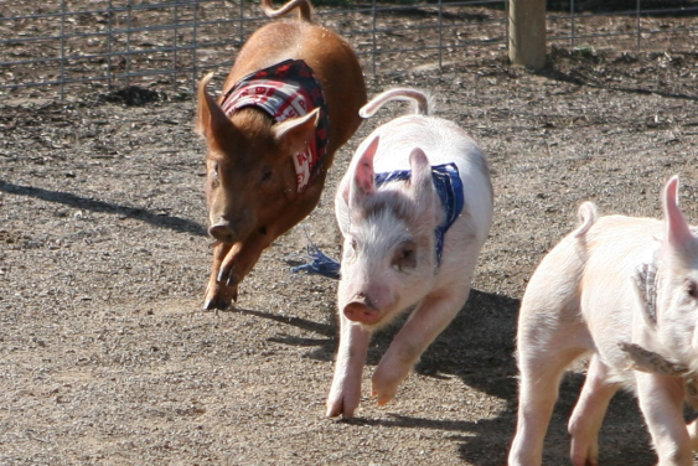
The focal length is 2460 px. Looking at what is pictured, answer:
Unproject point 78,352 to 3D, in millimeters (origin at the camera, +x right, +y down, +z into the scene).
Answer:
(-1001, 443, 9090)

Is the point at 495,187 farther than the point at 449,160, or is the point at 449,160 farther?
the point at 495,187

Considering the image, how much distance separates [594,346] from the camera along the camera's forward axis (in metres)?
6.67

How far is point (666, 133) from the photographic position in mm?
15065

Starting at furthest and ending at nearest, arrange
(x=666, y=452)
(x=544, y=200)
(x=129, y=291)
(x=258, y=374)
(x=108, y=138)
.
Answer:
(x=108, y=138) > (x=544, y=200) > (x=129, y=291) > (x=258, y=374) > (x=666, y=452)

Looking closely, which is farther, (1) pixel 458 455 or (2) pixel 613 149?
(2) pixel 613 149

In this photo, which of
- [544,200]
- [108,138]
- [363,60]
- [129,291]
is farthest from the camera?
[363,60]

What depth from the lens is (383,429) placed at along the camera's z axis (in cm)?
788

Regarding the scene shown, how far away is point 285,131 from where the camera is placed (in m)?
9.56

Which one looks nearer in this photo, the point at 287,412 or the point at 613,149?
the point at 287,412

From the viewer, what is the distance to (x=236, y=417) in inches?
315

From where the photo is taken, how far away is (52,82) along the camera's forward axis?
16.5 m

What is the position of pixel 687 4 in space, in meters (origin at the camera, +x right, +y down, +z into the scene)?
(3.08, -2.08, 22.34)

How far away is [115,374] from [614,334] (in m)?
2.83

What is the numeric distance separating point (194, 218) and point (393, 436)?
4.59 metres

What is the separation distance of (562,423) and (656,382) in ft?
7.03

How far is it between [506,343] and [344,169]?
4292 millimetres

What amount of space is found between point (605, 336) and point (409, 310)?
4.12 m

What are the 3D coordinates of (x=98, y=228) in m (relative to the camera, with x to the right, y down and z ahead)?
(-1.21, -0.02, 11.86)

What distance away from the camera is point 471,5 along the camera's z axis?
22.3 m

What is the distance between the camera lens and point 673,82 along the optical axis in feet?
57.4

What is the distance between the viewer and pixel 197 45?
1691 centimetres

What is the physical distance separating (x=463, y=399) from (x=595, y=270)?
195 cm
